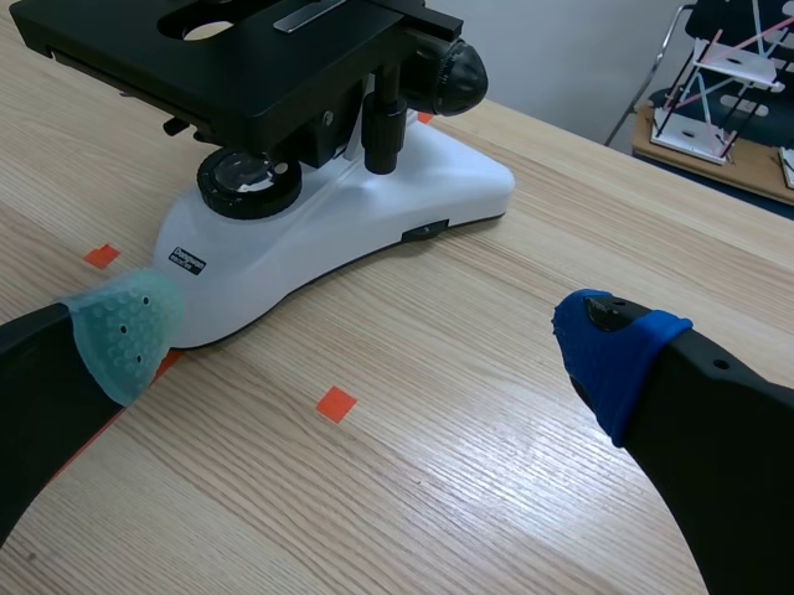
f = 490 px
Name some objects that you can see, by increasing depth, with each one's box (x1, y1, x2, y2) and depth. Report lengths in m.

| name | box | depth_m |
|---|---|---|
| orange tape piece | [315, 387, 357, 424] | 0.311 |
| orange tape piece | [83, 244, 120, 269] | 0.361 |
| white model structure | [650, 0, 794, 188] | 0.950 |
| black chair | [605, 0, 794, 146] | 1.069 |

